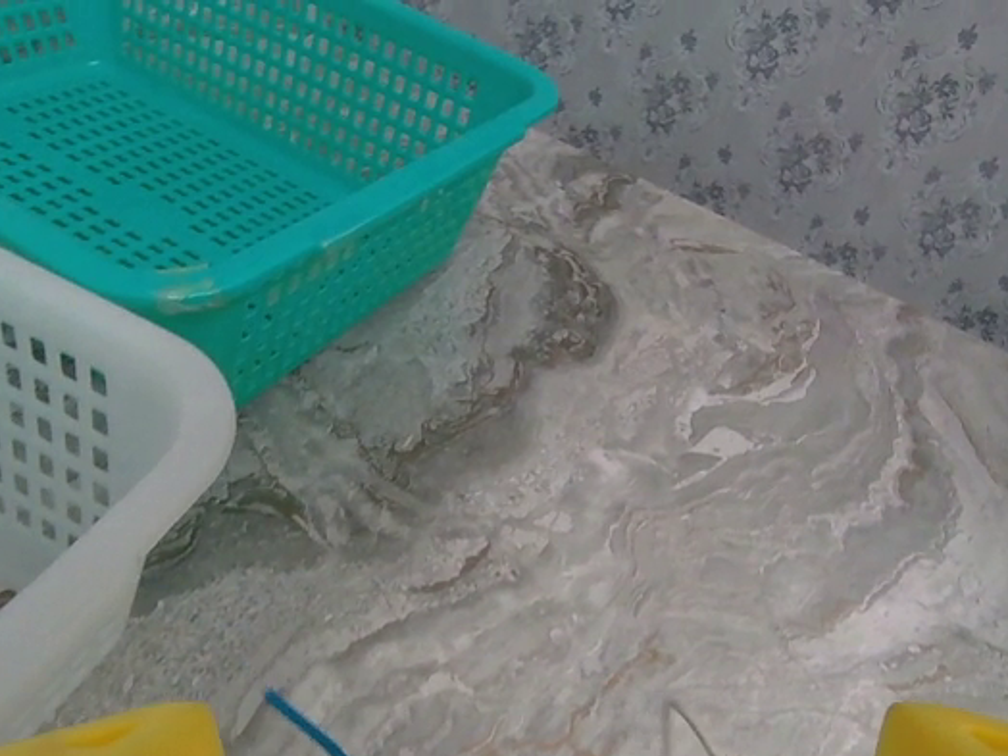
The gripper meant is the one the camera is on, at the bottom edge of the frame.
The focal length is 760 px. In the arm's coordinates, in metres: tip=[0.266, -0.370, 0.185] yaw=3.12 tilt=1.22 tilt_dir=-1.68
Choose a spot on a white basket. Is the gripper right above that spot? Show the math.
White basket: pixel (72, 428)
Spot straight below the gripper: below the image
Offset right in the image ≈ -0.125 m
Offset up in the image ≈ 0.122 m
Image right, in the arm's axes = (cos(yaw), sin(yaw)) = (cos(3.12), sin(3.12)) = (-1.000, 0.022)
Image up, in the arm's axes = (-sin(yaw), cos(yaw)) = (-0.022, -1.000)
Move = offset right × image right + offset up × image up = -0.125 × (-1.000, 0.022) + 0.122 × (-0.022, -1.000) = (0.122, -0.125) m
New position = tip + move = (0.266, -0.370) + (0.122, -0.125) = (0.388, -0.495) m
Length of the move = √(0.122² + (-0.125)²) = 0.175 m
Lined up (within 0.02 m)? 0.175 ≥ 0.02, so no
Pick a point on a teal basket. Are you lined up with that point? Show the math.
Teal basket: pixel (247, 172)
Spot straight below the gripper: below the image
Offset right in the image ≈ -0.150 m
Offset up in the image ≈ 0.394 m
Image right, in the arm's axes = (cos(yaw), sin(yaw)) = (cos(3.12), sin(3.12)) = (-1.000, 0.022)
Image up, in the arm's axes = (-sin(yaw), cos(yaw)) = (-0.022, -1.000)
Move = offset right × image right + offset up × image up = -0.150 × (-1.000, 0.022) + 0.394 × (-0.022, -1.000) = (0.141, -0.397) m
New position = tip + move = (0.266, -0.370) + (0.141, -0.397) = (0.407, -0.767) m
Length of the move = √(0.141² + (-0.397)²) = 0.421 m
Lined up (within 0.02 m)? 0.421 ≥ 0.02, so no
